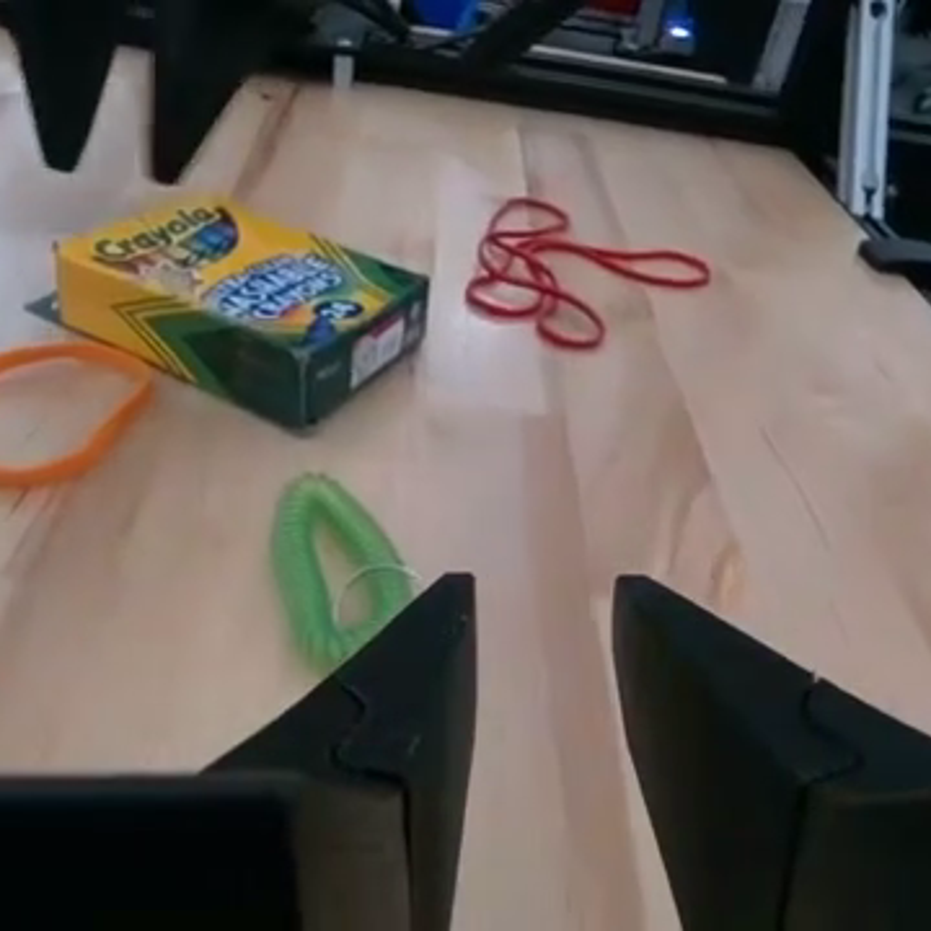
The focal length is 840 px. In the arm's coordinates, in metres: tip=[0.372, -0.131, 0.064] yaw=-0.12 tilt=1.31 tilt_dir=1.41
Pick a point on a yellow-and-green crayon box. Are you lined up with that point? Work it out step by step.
Yellow-and-green crayon box: pixel (254, 309)
Going straight down, the gripper lands at: (472, 907)
Error right in the picture ~ -0.072 m
Error up in the picture ~ 0.154 m
Picture right, in the arm's axes = (cos(yaw), sin(yaw)) = (cos(-0.12), sin(-0.12)) = (0.993, -0.120)
Picture up, in the arm's axes = (-sin(yaw), cos(yaw)) = (0.120, 0.993)
Move = error right * picture right + error up * picture up = -0.072 * (0.993, -0.120) + 0.154 * (0.120, 0.993) = (-0.053, 0.162) m
Target = tip + move = (0.372, -0.131) + (-0.053, 0.162) = (0.319, 0.031) m
Length of the move = sqrt((-0.053)**2 + 0.162**2) = 0.170 m
Lined up (within 0.02 m)? 0.170 >= 0.02, so no
